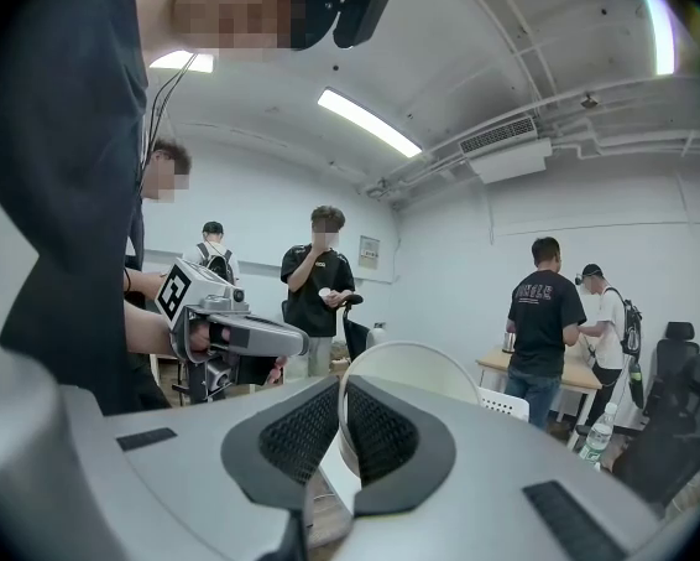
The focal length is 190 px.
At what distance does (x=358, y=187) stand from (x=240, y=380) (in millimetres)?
3481

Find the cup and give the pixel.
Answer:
[413,373]

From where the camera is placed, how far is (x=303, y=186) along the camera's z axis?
103.92 inches

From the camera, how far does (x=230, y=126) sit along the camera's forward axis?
1642mm

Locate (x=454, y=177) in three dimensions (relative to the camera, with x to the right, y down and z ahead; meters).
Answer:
(1.676, -1.644, 2.567)

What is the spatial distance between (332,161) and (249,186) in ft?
3.942

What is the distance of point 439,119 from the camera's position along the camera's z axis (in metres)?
1.811

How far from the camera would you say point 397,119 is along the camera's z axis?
192.6 cm

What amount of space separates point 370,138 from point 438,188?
4.776 feet

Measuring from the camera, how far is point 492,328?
211.2 cm

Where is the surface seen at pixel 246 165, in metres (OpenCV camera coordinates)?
(-1.427, -1.604, 2.164)

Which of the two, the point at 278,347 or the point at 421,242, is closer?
the point at 278,347

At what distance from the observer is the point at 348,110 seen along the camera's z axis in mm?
1379

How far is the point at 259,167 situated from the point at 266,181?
0.235 metres

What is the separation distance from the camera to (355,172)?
2.588m

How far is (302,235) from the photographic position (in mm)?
2673

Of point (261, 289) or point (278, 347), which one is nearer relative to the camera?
point (278, 347)

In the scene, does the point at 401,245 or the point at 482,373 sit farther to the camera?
the point at 401,245
